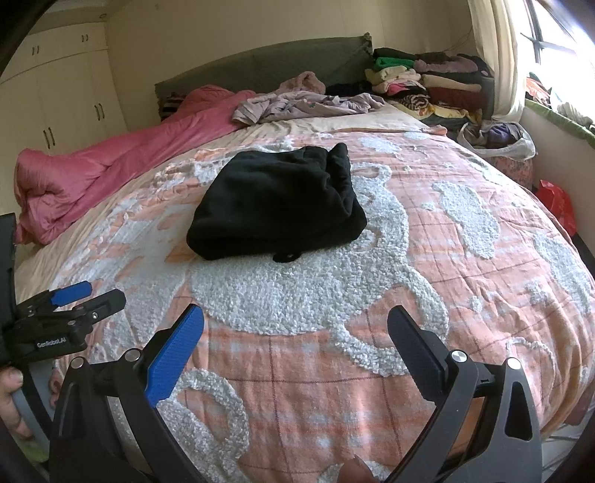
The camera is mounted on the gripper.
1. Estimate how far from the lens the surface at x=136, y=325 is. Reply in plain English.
In camera coordinates, the surface at x=136, y=325 has a depth of 19.1 cm.
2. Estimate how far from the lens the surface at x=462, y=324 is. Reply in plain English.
In camera coordinates, the surface at x=462, y=324 has a depth of 14.2 cm.
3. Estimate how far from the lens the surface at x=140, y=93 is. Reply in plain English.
In camera coordinates, the surface at x=140, y=93 has a depth of 175.8 cm.
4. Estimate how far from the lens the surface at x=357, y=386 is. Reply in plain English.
In camera coordinates, the surface at x=357, y=386 has a depth of 13.4 cm.
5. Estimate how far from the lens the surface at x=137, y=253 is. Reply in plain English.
In camera coordinates, the surface at x=137, y=253 has a depth of 29.5 cm.
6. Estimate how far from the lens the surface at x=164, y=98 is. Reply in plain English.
In camera coordinates, the surface at x=164, y=98 has a depth of 167.9 cm.
